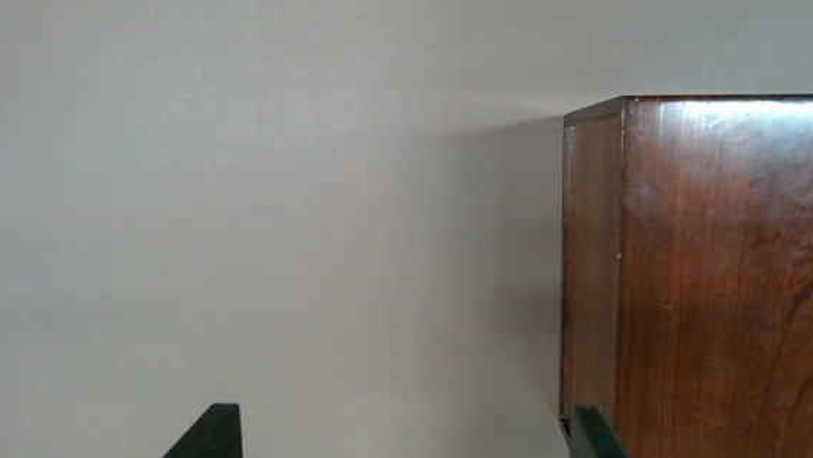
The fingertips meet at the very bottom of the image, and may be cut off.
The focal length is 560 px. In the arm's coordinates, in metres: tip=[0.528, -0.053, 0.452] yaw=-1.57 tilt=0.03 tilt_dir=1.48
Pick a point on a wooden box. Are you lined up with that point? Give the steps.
Wooden box: pixel (731, 239)
Where the gripper would land: (442, 244)
Gap right in the picture ≈ 0.211 m
Gap up in the picture ≈ 0.027 m
Picture right, in the arm's axes = (cos(yaw), sin(yaw)) = (cos(-1.57), sin(-1.57)) = (0.001, -1.000)
Picture up, in the arm's axes = (-sin(yaw), cos(yaw)) = (1.000, 0.001)
Move = gap right × picture right + gap up × picture up = 0.211 × (0.001, -1.000) + 0.027 × (1.000, 0.001) = (0.027, -0.211) m
New position = tip + move = (0.528, -0.053) + (0.027, -0.211) = (0.555, -0.264) m
Distance to move = √(0.027² + (-0.211)²) = 0.213 m
Lined up (within 0.02 m)? 0.213 ≥ 0.02, so no
